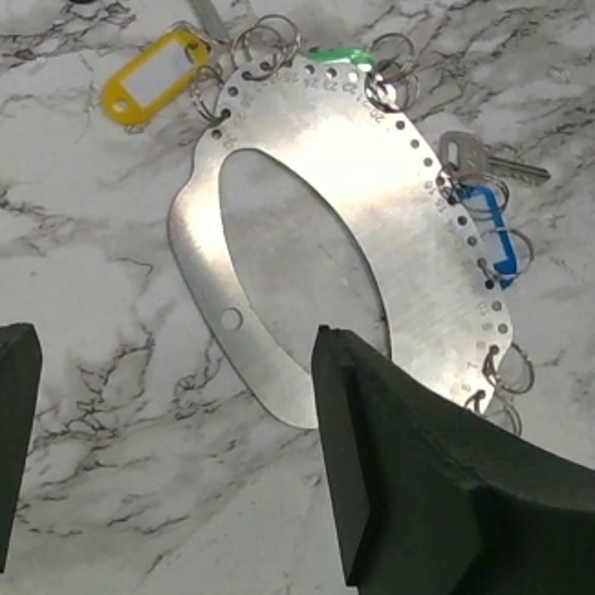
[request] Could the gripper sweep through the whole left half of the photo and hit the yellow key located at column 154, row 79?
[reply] Yes
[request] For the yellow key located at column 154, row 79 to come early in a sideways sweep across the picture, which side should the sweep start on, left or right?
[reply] Left
